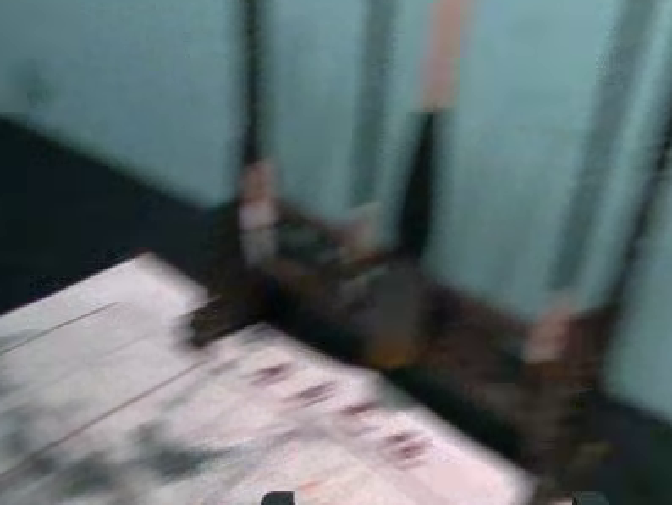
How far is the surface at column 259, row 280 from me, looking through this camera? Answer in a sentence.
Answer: The depth of the surface at column 259, row 280 is 0.471 m.
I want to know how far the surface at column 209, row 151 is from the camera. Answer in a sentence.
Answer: The surface at column 209, row 151 appears at a camera distance of 0.645 m.
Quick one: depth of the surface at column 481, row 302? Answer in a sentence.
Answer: The distance from the camera to the surface at column 481, row 302 is 0.334 m.
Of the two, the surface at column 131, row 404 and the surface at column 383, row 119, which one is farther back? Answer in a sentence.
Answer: Between the surface at column 131, row 404 and the surface at column 383, row 119, the greater distance from the camera belongs to the surface at column 383, row 119.
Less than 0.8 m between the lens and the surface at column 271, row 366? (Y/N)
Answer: Y
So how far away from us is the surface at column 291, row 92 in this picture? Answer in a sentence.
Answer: In camera coordinates, the surface at column 291, row 92 has a depth of 0.554 m.
